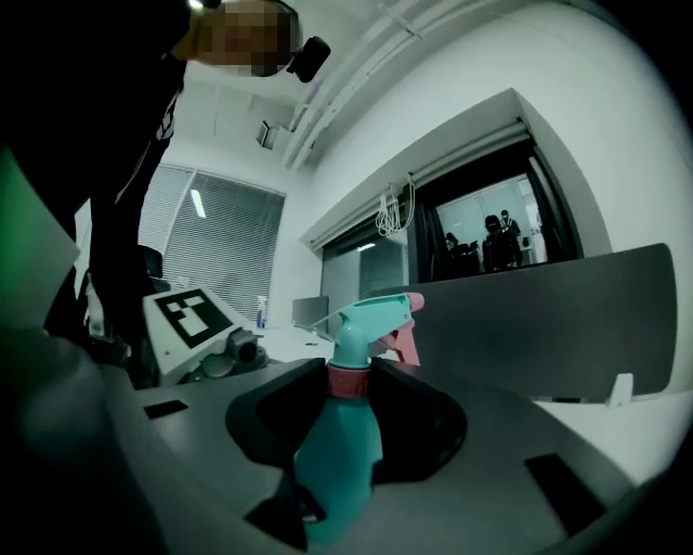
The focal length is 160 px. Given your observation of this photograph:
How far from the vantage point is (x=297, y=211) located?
1957mm

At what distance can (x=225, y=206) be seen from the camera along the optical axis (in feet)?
4.971

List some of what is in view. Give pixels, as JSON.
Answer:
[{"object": "pink collar", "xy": [350, 379]}]

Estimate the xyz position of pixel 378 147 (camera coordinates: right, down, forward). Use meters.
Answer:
(0.210, -0.870, 0.916)

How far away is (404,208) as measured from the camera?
101.1 cm

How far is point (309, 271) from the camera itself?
1986 millimetres

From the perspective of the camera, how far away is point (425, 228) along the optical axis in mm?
915

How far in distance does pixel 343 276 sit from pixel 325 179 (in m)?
1.064

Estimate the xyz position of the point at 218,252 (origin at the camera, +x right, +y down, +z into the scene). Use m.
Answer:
(-1.357, -0.282, 1.467)

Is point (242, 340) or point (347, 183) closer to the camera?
point (242, 340)

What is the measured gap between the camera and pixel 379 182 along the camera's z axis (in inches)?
38.84

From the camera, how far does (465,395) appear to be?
0.263 meters

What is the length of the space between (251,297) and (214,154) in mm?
1854

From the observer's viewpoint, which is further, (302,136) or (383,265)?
(302,136)

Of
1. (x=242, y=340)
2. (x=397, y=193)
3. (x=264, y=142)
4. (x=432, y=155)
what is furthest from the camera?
(x=264, y=142)

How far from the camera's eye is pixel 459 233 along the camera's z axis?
852 mm

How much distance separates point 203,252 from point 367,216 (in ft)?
5.511

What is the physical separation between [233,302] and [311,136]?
6.537 feet
